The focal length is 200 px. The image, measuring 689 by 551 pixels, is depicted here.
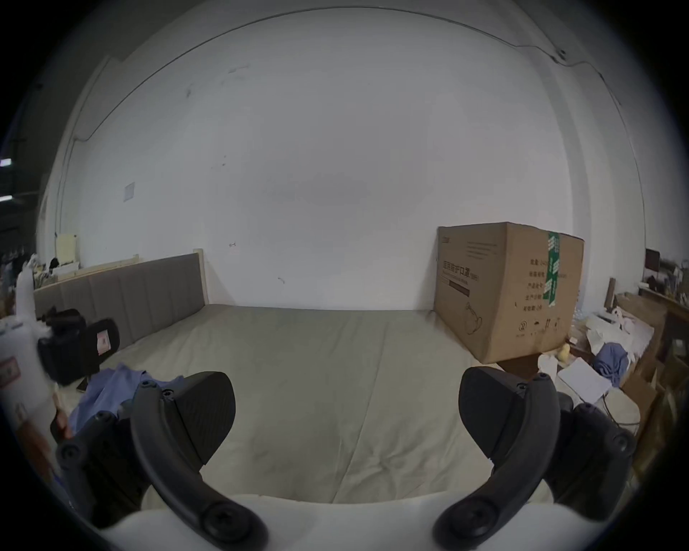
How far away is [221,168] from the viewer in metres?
1.075

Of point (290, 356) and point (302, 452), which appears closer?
point (302, 452)

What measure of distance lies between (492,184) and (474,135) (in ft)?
1.143

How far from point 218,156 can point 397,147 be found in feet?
3.797

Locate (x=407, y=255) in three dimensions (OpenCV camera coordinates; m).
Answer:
(0.367, -0.116, 1.136)

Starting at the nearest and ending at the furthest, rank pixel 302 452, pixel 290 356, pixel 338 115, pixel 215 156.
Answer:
pixel 302 452, pixel 290 356, pixel 338 115, pixel 215 156

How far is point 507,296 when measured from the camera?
0.527 m

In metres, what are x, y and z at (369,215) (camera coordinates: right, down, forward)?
(0.139, -0.338, 1.103)

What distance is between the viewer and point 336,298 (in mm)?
1201

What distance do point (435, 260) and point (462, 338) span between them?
1.687 feet

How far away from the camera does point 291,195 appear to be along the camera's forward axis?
1099mm

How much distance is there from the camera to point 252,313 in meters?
1.089

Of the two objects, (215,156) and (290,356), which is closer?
(290,356)

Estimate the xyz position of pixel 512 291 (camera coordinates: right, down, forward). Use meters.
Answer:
(0.551, 0.052, 0.521)

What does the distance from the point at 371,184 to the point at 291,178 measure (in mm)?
461

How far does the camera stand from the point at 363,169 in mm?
1052

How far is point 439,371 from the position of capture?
57.1 centimetres

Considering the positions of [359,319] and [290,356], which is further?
[359,319]

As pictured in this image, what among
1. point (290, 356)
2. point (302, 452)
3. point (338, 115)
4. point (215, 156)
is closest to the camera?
point (302, 452)

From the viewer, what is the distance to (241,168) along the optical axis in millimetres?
1073

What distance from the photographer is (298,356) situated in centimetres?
68.7

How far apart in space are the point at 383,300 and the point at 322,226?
555 mm

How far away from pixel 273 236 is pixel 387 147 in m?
0.846
